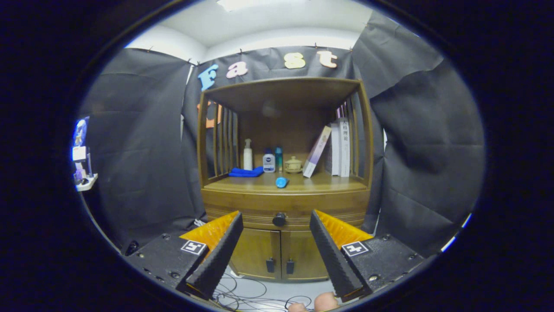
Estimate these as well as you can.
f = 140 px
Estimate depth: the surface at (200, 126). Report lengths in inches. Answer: Depth: 16 inches.
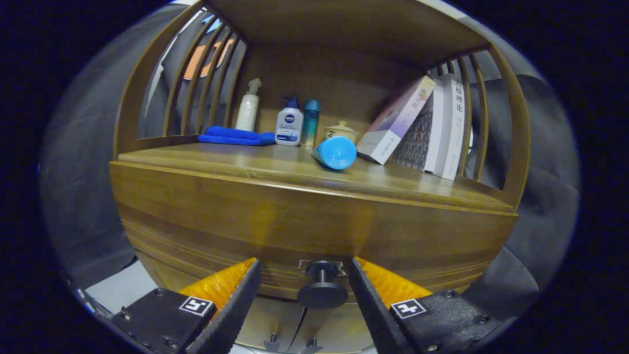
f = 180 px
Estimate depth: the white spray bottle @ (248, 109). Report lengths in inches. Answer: Depth: 16 inches.
